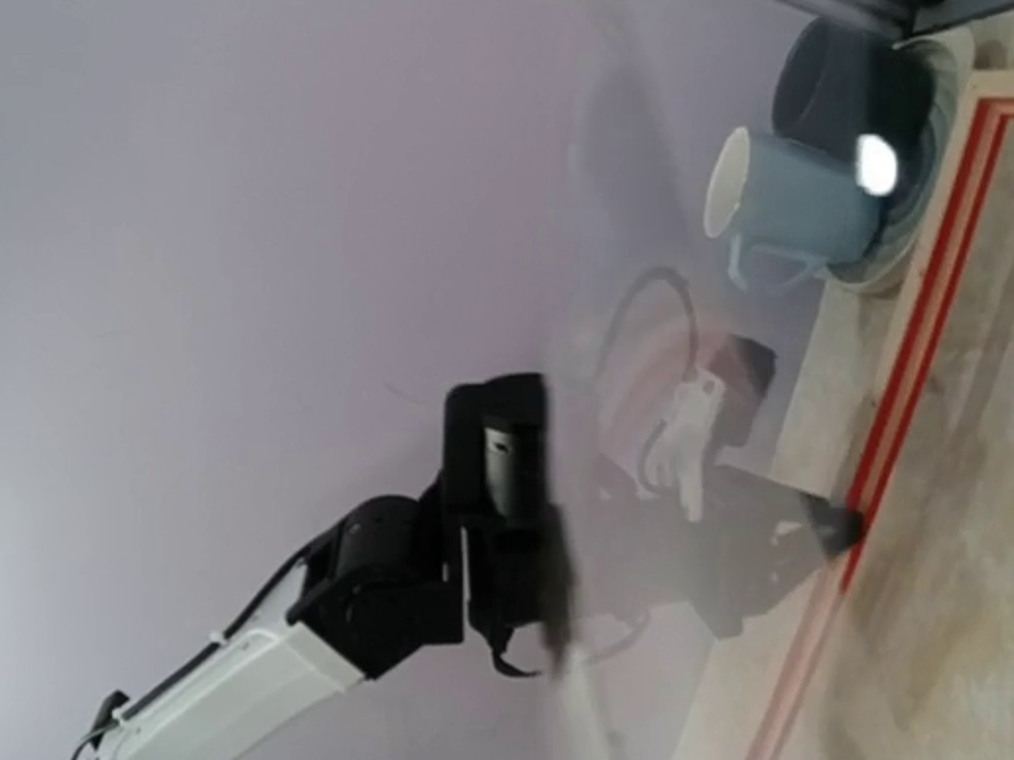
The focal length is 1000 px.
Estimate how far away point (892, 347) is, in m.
0.551
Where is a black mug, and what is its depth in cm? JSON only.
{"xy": [849, 87], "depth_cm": 67.2}
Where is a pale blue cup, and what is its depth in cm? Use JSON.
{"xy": [782, 197], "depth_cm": 66.6}
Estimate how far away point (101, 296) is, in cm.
75.2
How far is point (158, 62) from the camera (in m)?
0.735
